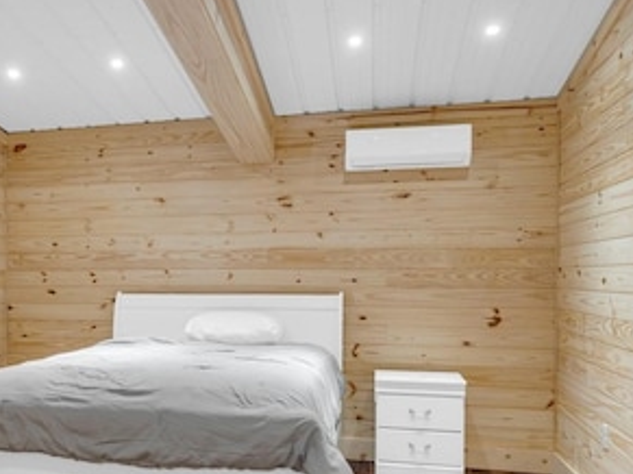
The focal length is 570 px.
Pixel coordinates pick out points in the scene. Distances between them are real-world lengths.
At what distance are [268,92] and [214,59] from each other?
47.6 inches

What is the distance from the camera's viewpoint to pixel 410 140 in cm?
380

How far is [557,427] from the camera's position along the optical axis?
377 centimetres

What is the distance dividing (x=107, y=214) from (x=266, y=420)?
2657 millimetres

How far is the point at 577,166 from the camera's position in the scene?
139 inches

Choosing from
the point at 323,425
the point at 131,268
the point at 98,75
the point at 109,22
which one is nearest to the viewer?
the point at 323,425

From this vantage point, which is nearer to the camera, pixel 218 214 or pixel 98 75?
pixel 98 75

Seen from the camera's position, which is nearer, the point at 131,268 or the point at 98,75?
the point at 98,75

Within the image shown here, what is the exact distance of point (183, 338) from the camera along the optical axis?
373cm

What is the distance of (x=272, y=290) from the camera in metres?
3.95

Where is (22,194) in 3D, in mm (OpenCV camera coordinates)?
(-2260, -333, 4074)

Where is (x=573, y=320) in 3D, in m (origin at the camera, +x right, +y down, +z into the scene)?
(1.37, 0.48, 3.53)

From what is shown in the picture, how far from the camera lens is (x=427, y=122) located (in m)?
3.97

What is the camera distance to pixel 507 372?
3.86 m

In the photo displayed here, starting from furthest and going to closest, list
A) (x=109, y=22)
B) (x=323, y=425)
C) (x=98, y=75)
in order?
(x=98, y=75), (x=109, y=22), (x=323, y=425)

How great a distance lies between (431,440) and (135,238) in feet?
7.74

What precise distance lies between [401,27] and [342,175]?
1150 millimetres

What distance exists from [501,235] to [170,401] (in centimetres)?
259

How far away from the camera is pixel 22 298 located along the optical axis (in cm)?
403

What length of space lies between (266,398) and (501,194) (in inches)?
95.7

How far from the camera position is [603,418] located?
119 inches

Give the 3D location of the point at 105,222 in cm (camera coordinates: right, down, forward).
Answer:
(-157, -11, 403)

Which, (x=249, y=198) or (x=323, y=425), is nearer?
(x=323, y=425)
